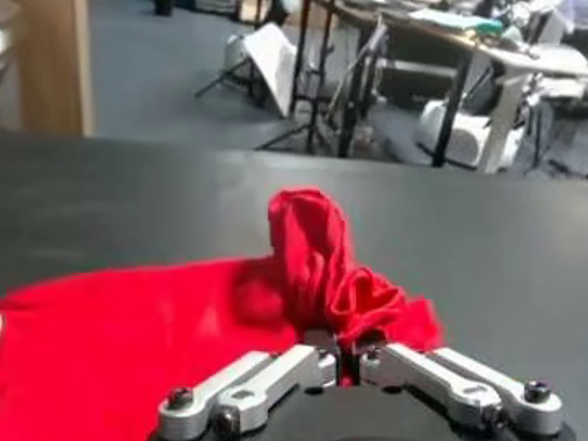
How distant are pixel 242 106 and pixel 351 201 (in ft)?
9.438

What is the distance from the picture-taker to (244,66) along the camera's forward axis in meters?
3.733

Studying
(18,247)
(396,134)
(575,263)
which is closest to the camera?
(18,247)

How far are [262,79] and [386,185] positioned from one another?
116.19 inches

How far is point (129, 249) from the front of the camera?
42.1 cm

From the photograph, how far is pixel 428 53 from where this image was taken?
12.772ft

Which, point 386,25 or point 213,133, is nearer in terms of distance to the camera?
point 386,25

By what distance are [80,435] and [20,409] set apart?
0.100 feet

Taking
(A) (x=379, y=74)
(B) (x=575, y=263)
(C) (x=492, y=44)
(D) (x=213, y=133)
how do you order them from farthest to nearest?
(A) (x=379, y=74) → (D) (x=213, y=133) → (C) (x=492, y=44) → (B) (x=575, y=263)

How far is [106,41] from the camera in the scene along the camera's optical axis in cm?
420.8

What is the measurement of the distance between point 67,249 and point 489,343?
31.9cm

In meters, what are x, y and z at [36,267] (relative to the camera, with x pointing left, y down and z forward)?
(0.180, 0.032, 0.385)

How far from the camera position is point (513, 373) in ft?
1.184

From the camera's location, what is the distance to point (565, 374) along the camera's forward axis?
14.46 inches

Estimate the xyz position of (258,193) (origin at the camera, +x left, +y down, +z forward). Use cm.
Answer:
(3.4, -2.7, 53.2)

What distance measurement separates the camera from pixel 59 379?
10.96 inches

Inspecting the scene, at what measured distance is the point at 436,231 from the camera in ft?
1.705

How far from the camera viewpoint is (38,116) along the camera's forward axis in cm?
109.7

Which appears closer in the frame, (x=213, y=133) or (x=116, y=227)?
(x=116, y=227)

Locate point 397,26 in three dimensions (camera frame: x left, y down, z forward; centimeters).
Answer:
(-40.8, -75.8, 207.2)

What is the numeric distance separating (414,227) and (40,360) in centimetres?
35.1

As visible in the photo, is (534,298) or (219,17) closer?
(534,298)

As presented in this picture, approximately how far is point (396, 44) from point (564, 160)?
4.868ft
